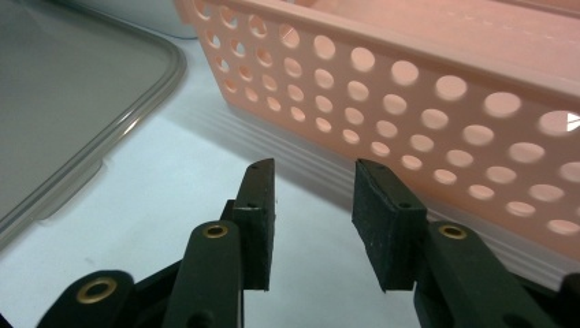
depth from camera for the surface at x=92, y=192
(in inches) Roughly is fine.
The estimated depth of the surface at x=92, y=192 from the camera is 6 in.

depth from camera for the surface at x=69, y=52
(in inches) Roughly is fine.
The estimated depth of the surface at x=69, y=52 from the camera is 9 in.

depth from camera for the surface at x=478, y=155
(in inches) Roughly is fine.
The estimated depth of the surface at x=478, y=155 from the camera is 4 in.

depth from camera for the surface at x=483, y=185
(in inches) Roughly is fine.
The estimated depth of the surface at x=483, y=185 from the camera is 5 in.

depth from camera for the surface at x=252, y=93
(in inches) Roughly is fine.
The estimated depth of the surface at x=252, y=93 from the camera is 6 in.

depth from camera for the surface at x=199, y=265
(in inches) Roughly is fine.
The estimated depth of the surface at x=199, y=265 from the camera is 2 in.

